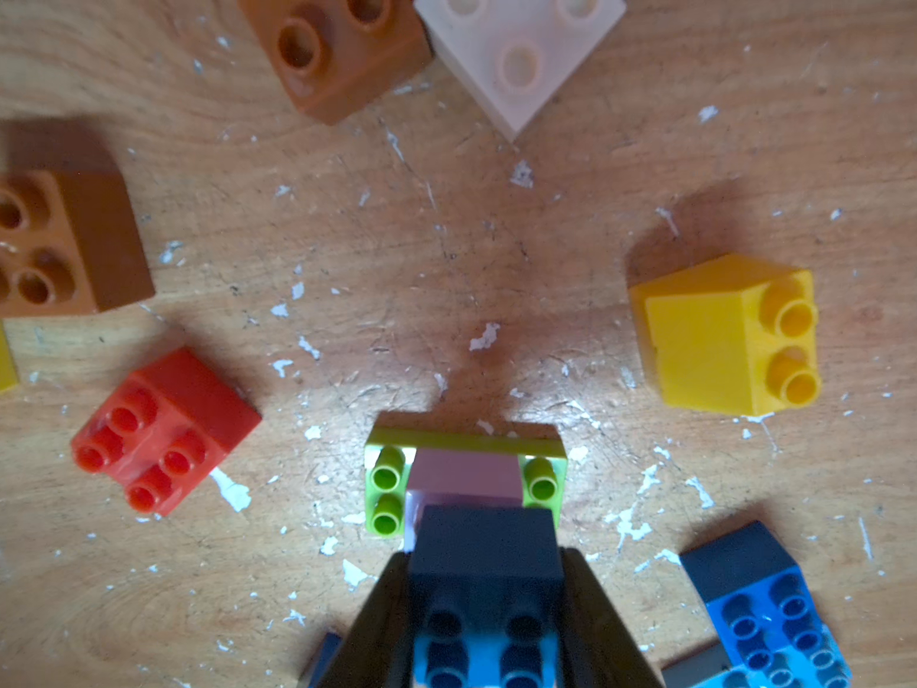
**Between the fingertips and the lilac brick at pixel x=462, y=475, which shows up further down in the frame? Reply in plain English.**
In the frame, the fingertips appear further down.

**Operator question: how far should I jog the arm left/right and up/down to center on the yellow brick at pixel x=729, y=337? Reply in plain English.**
Getting the TCP in line with the yellow brick at pixel x=729, y=337 takes 5.8 cm right and 4.6 cm up.

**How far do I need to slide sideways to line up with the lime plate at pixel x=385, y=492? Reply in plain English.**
Compared with the fingertips, the lime plate at pixel x=385, y=492 sits off to the side by 3.3 cm left.

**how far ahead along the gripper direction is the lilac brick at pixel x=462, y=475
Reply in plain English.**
Measured along the approach axis, the fingertips are short of the lilac brick at pixel x=462, y=475 by 2.2 cm.

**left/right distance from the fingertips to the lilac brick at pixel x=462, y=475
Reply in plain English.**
I need to move sideways to line up with the lilac brick at pixel x=462, y=475, and the move is 0.8 cm left.

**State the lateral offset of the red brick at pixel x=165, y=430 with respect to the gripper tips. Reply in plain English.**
The sideways correction needed to align the end effector with the red brick at pixel x=165, y=430 is 9.0 cm left.

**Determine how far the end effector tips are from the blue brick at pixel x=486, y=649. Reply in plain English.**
Measured at the fingertips, my distance to the blue brick at pixel x=486, y=649 is 1.9 cm.

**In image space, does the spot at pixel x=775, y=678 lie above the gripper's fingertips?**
No.

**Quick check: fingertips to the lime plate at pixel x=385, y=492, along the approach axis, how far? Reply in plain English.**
For the fingertips to be even with the lime plate at pixel x=385, y=492, the arm must advance 3.1 cm.

